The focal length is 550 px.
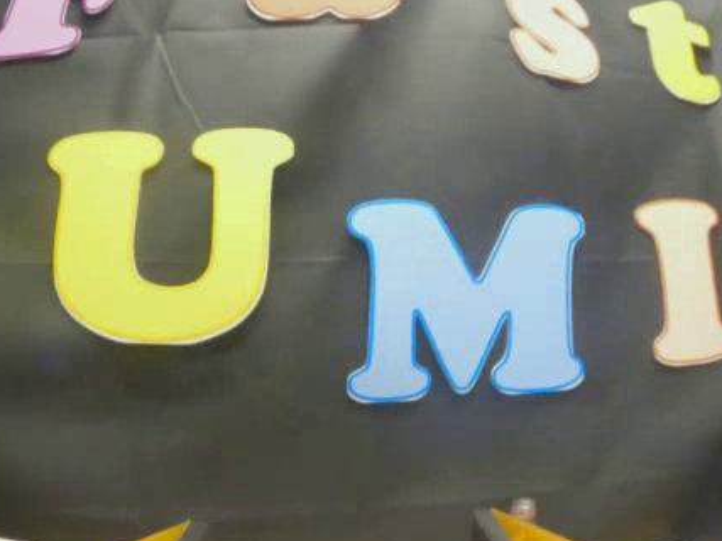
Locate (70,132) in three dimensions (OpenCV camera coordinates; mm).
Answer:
(-437, -242, 710)

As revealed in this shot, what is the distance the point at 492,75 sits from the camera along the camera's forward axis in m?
0.848

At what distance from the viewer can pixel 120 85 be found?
74.3 centimetres

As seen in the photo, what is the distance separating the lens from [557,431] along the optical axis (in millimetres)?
740

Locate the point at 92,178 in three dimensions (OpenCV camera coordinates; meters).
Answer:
(-0.384, -0.154, 0.699)

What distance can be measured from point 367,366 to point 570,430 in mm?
334

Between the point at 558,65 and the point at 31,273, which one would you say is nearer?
the point at 31,273

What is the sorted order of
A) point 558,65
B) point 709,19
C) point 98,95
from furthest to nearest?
point 709,19 > point 558,65 > point 98,95

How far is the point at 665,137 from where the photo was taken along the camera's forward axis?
0.879 meters

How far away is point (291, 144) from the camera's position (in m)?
0.765

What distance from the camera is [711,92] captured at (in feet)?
3.097

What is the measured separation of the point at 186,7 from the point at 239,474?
856mm

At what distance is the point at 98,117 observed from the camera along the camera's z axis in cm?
72.5

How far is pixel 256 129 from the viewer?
2.502 feet

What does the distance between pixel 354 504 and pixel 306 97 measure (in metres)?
0.690

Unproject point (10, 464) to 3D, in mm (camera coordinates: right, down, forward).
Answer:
(-507, 319, 618)

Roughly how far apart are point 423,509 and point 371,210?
1.639ft

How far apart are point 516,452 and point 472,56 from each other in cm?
73.0

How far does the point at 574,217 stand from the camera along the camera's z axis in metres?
0.800

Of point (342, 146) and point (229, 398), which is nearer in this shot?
point (229, 398)

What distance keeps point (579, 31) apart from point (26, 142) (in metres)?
1.026

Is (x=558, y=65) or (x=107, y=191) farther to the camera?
(x=558, y=65)

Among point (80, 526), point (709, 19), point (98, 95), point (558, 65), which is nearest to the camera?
point (80, 526)
